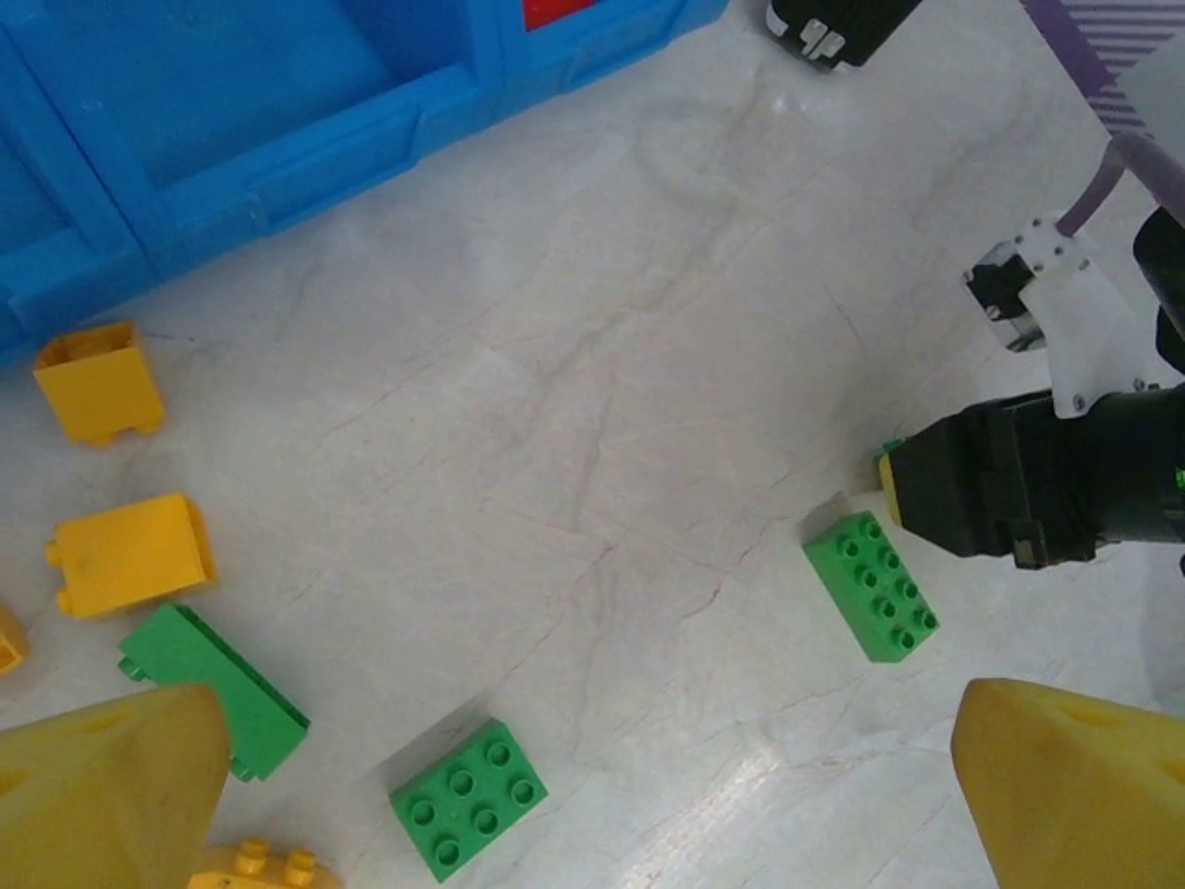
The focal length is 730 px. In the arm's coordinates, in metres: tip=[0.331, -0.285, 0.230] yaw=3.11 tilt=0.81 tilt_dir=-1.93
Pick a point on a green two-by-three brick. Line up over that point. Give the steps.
Green two-by-three brick: pixel (471, 801)
Where the gripper would land: (415, 691)
Gap right in the image: about 0.020 m
Gap up in the image: about -0.037 m
Image right, in the arm's axes = (cos(yaw), sin(yaw)) = (cos(3.11), sin(3.11)) = (-1.000, 0.032)
Image up, in the arm's axes = (-sin(yaw), cos(yaw)) = (-0.032, -1.000)
Move = gap right * image right + gap up * image up = 0.020 * (-1.000, 0.032) + (-0.037) * (-0.032, -1.000) = (-0.019, 0.038) m
Target = tip + move = (0.331, -0.285) + (-0.019, 0.038) = (0.312, -0.247) m
Length of the move = sqrt((-0.019)^2 + 0.038^2) = 0.042 m
Lined up before moving (within 0.02 m)? 0.042 >= 0.02, so no
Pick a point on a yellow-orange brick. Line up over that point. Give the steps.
Yellow-orange brick: pixel (102, 382)
Where the gripper would land: (415, 691)
Gap right in the image: about -0.115 m
Gap up in the image: about 0.104 m
Image right, in the arm's axes = (cos(yaw), sin(yaw)) = (cos(3.11), sin(3.11)) = (-1.000, 0.032)
Image up, in the arm's axes = (-sin(yaw), cos(yaw)) = (-0.032, -1.000)
Move = gap right * image right + gap up * image up = -0.115 * (-1.000, 0.032) + 0.104 * (-0.032, -1.000) = (0.112, -0.108) m
Target = tip + move = (0.331, -0.285) + (0.112, -0.108) = (0.443, -0.393) m
Length of the move = sqrt(0.112^2 + (-0.108)^2) = 0.156 m
Lined up before moving (within 0.02 m)? 0.156 >= 0.02, so no
